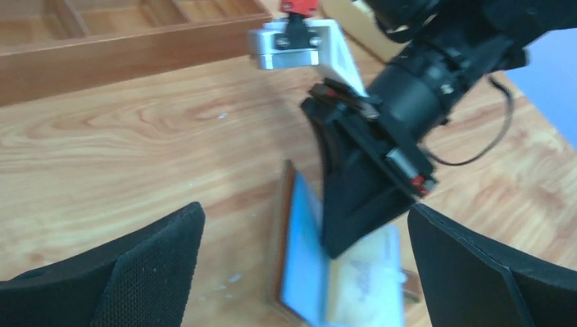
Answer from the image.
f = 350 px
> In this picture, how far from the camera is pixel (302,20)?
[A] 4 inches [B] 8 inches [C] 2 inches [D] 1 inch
B
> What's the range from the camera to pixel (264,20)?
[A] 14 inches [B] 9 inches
A
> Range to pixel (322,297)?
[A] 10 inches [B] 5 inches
A
